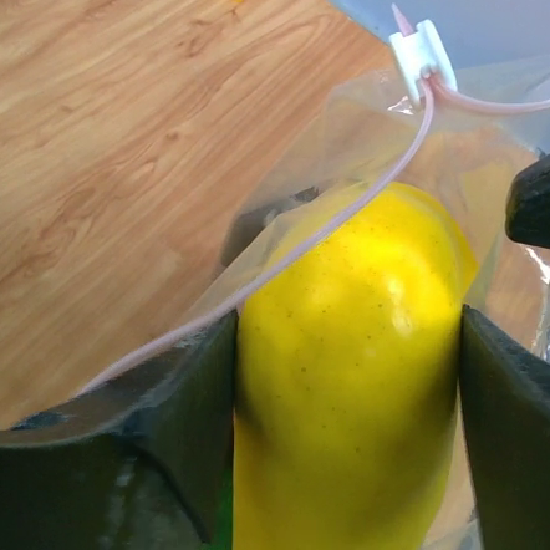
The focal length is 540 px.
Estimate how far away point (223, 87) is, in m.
0.49
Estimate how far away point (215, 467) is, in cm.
11.6
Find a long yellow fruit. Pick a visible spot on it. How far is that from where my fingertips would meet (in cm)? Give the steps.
Where the fingertips would meet: at (350, 319), depth ~ 14.9 cm
Long yellow fruit: at (347, 347), depth ~ 12.0 cm
Ahead = object depth - fingertip depth = 12.0 - 14.9 = -2.9 cm
Right of the fingertips ~ 0.0 cm
Down from the fingertips ~ 0.3 cm
Straight-line distance = sqrt(ahead**2 + right**2 + down**2) = sqrt((-2.9)**2 + 0.0**2 + 0.3**2) = 2.9 cm
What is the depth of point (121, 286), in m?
0.39
